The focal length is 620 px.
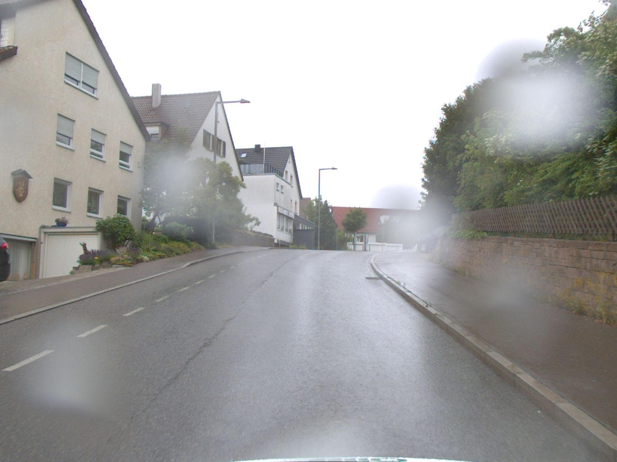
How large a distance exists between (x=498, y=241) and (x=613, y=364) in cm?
940

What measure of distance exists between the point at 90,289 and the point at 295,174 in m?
58.5

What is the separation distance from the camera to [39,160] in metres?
25.6

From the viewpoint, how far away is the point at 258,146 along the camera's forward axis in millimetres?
70590

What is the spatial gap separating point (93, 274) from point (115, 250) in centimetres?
696

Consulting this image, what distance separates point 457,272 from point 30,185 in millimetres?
16845

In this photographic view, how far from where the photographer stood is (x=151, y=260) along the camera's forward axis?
75.1ft

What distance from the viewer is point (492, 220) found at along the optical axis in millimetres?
16650

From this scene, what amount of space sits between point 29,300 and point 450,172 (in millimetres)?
29298

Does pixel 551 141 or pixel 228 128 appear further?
pixel 228 128

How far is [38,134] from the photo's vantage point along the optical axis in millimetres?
25589

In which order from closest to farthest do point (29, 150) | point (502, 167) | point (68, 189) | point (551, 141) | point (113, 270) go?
point (551, 141) < point (502, 167) < point (113, 270) < point (29, 150) < point (68, 189)

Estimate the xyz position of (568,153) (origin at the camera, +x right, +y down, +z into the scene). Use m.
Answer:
(5.72, -1.63, 13.52)

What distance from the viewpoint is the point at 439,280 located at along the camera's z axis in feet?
57.2

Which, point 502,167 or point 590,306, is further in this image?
point 502,167

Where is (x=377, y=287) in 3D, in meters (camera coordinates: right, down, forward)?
(1.84, 1.44, 16.53)

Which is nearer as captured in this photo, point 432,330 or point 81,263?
point 432,330

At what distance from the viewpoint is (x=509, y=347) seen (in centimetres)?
758

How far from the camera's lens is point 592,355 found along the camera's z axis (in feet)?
22.9

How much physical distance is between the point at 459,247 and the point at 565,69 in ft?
29.9

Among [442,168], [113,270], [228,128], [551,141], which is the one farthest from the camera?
[228,128]

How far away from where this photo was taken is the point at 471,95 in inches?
1517

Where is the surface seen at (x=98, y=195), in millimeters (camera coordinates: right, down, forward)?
(-10015, -1608, 30079)
